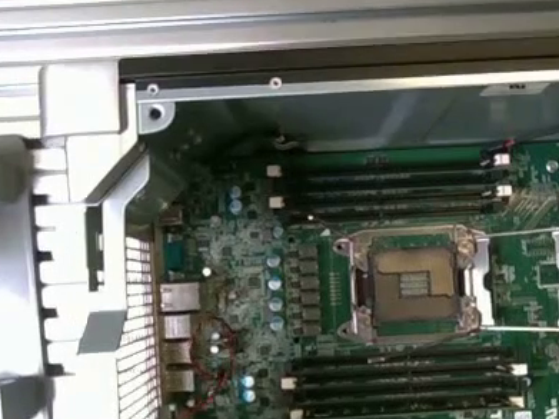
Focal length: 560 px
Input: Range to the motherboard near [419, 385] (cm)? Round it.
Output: 36 cm
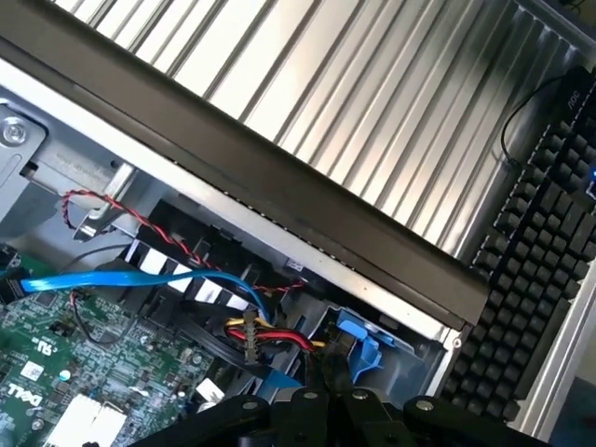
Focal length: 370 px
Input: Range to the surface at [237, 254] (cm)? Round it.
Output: 24 cm
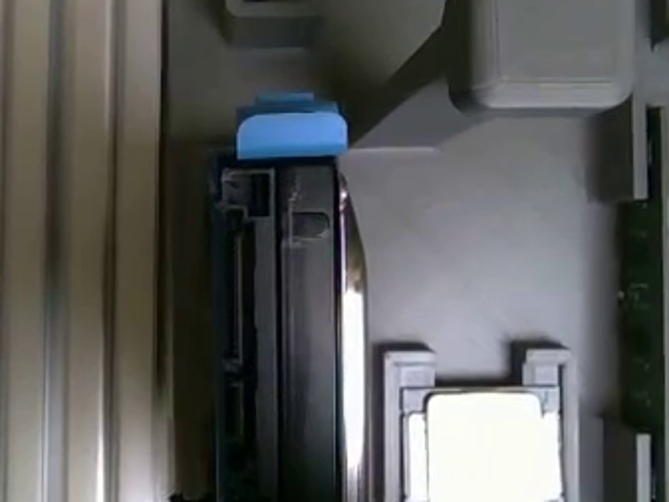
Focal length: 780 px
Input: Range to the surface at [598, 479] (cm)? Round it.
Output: 28 cm
